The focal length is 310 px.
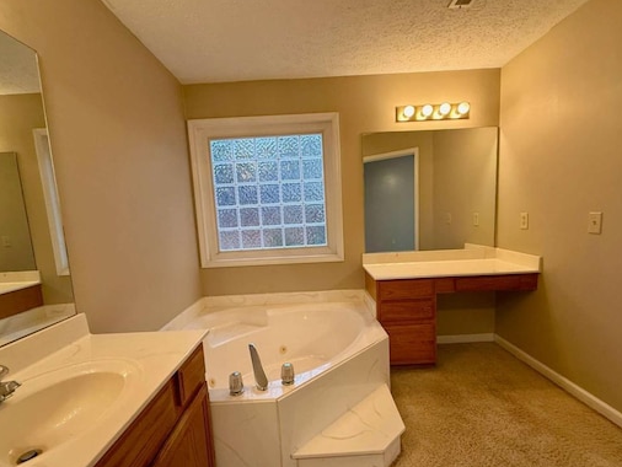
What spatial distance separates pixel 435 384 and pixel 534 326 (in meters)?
0.89

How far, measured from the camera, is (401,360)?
2.26m

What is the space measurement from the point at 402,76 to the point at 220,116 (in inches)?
60.2

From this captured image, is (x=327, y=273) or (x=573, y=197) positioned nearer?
(x=573, y=197)

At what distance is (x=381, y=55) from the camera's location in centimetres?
229

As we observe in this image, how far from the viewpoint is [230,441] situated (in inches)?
52.8

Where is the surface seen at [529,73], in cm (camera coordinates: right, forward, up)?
(156, 227, 114)

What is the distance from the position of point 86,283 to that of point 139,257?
1.38ft

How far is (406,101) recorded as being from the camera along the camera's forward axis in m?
2.62

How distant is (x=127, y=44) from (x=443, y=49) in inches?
79.6

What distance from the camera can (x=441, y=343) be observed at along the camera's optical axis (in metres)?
2.75

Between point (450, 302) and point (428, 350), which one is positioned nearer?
point (428, 350)

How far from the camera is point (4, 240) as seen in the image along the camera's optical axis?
40.1 inches

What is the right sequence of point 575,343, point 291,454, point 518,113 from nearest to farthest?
point 291,454
point 575,343
point 518,113

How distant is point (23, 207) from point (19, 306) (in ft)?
1.14

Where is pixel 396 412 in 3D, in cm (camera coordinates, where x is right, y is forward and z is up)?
(47, 161, -99)

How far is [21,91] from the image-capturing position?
3.66ft

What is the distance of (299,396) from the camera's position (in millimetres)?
1414

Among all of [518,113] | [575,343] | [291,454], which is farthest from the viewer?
[518,113]

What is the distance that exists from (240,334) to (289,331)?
1.31 feet

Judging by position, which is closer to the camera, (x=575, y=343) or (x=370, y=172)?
(x=575, y=343)

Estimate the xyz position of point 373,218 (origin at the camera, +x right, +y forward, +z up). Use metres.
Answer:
(0.54, 2.67, 0.12)

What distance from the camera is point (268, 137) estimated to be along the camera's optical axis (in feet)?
8.93
